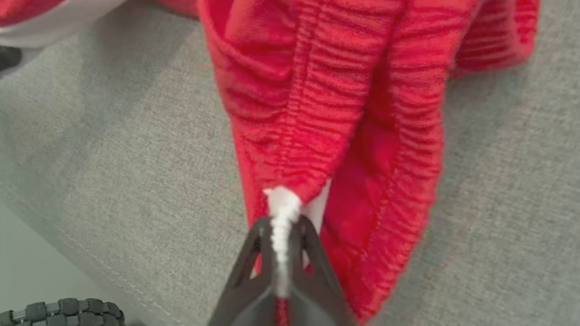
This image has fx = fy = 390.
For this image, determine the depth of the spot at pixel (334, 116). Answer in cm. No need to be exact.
It's 10 cm away.
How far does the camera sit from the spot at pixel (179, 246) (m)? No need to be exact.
That's 0.15 m.
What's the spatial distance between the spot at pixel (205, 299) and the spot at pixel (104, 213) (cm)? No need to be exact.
They're about 7 cm apart.
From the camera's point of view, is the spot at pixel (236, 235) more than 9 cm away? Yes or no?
Yes.
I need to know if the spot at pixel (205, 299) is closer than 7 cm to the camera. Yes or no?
No.
